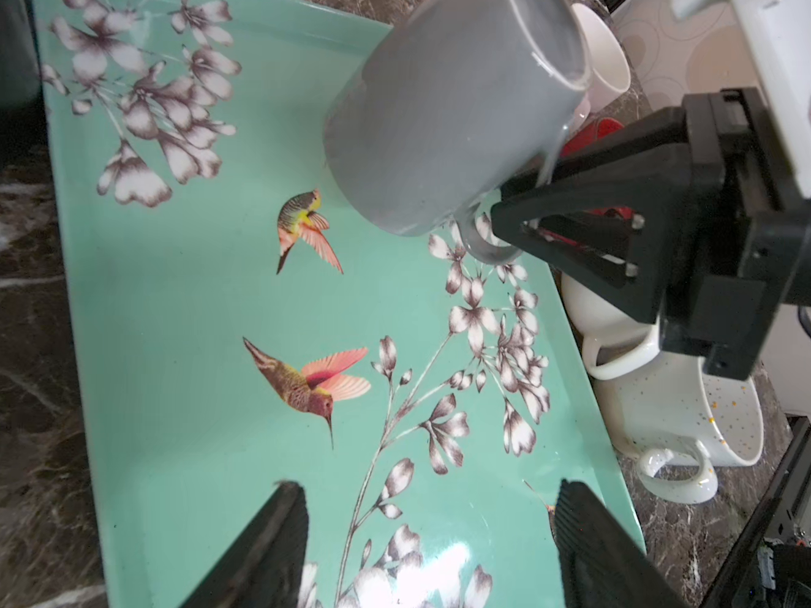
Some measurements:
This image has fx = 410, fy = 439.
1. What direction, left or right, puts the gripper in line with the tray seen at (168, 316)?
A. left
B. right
A.
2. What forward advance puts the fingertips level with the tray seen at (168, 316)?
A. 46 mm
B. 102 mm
B.
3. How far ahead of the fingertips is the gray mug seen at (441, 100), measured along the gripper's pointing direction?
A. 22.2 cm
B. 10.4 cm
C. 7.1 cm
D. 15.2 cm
B.
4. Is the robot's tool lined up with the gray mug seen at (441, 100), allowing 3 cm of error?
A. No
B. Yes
A.
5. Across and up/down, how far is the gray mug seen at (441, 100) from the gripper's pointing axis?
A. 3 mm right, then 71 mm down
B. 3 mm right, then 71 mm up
B.
